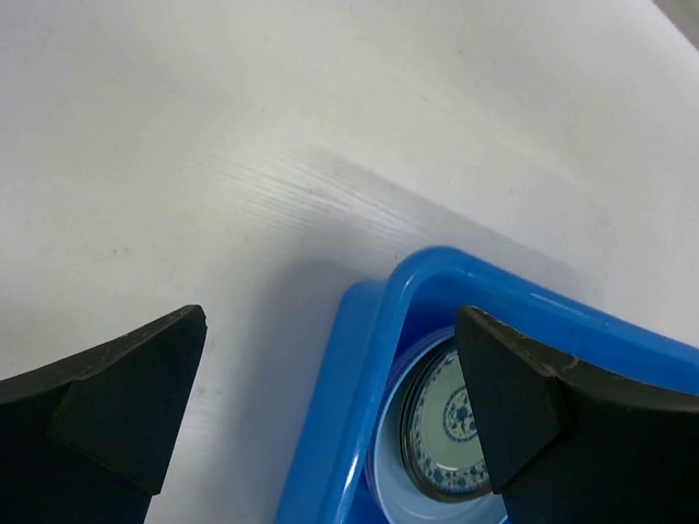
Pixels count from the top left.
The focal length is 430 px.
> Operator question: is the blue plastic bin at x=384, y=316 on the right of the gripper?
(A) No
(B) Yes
B
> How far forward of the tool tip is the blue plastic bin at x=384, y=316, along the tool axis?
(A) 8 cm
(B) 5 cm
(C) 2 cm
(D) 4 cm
B
